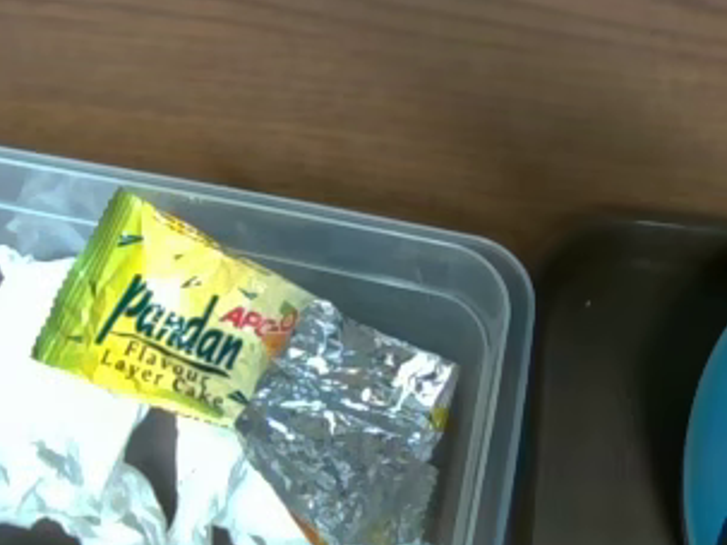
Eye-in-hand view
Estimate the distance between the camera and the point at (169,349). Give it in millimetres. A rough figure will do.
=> 239 mm or so.
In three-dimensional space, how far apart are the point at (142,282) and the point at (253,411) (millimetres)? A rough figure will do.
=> 52 mm or so.
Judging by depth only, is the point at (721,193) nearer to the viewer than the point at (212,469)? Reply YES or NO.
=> NO
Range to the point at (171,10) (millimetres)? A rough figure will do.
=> Close to 388 mm.
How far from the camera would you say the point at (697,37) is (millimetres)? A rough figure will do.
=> 367 mm from the camera.
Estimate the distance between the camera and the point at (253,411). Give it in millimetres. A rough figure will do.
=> That's 237 mm.
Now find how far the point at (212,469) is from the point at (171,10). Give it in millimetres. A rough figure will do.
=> About 235 mm.
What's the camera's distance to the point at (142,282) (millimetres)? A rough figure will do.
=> Its depth is about 237 mm.
